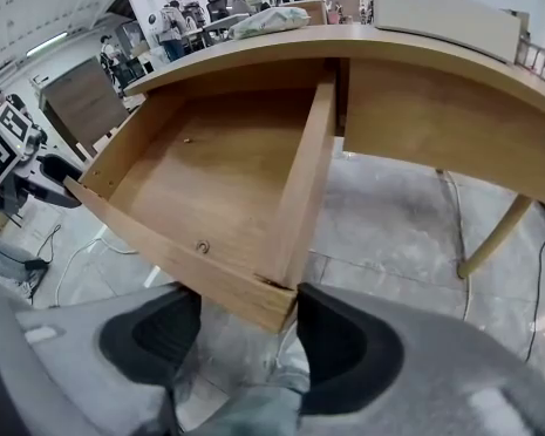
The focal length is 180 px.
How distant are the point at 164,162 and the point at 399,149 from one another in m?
0.332

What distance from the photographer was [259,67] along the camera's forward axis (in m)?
0.224

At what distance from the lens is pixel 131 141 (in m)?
0.247

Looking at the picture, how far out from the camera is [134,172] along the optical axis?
0.255m

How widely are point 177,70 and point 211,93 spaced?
0.163 metres

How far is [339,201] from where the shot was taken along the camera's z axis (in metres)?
0.560

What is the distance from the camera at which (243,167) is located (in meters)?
0.205

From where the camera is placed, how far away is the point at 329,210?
54.6 centimetres

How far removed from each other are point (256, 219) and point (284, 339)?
0.319 meters

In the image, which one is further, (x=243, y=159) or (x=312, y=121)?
(x=243, y=159)

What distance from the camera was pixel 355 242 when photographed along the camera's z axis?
0.481m

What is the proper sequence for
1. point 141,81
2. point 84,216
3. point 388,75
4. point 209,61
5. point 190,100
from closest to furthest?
point 388,75
point 209,61
point 141,81
point 190,100
point 84,216

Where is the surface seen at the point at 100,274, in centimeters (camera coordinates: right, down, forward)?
(-66.4, 25.2, 50.2)

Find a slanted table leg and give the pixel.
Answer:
(498, 230)

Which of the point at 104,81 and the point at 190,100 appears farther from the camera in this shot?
the point at 104,81

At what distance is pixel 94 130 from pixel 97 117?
104 mm

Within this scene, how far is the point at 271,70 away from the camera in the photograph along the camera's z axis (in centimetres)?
22.5

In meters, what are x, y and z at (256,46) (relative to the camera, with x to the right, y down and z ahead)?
(-0.010, -0.164, 0.124)
